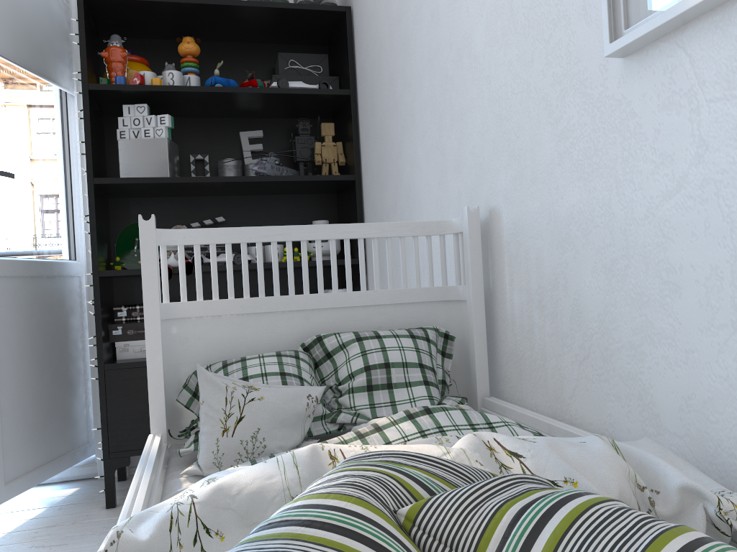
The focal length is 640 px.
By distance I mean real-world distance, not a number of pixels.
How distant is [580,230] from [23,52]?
203cm

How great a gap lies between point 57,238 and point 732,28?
89.5 inches

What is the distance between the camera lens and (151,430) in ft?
3.73

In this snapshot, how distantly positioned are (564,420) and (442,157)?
0.72 m

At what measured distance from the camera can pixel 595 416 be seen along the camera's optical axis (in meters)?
0.99

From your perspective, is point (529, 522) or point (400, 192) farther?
point (400, 192)

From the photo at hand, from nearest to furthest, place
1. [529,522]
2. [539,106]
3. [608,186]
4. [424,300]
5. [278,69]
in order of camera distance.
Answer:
[529,522]
[608,186]
[539,106]
[424,300]
[278,69]

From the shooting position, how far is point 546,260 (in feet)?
3.63

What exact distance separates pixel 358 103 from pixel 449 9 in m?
0.87

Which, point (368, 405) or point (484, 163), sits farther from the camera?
point (484, 163)

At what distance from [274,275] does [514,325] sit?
49cm

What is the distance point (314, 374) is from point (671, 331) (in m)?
0.65

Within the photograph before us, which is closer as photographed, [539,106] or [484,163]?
[539,106]

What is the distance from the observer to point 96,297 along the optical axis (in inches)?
81.1

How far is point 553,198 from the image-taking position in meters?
1.07

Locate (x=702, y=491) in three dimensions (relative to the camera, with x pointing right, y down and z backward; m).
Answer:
(0.26, 0.16, -0.50)

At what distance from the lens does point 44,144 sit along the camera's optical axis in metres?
2.31

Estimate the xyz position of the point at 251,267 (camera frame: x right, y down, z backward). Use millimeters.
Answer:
(-401, -46, -2188)

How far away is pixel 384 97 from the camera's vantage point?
1.98 metres

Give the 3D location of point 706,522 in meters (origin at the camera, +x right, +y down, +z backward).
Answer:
(0.27, 0.19, -0.51)

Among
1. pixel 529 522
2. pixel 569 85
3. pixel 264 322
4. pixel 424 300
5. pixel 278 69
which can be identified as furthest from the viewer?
pixel 278 69

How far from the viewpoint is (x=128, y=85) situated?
2.09 metres

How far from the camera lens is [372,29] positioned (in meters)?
2.07
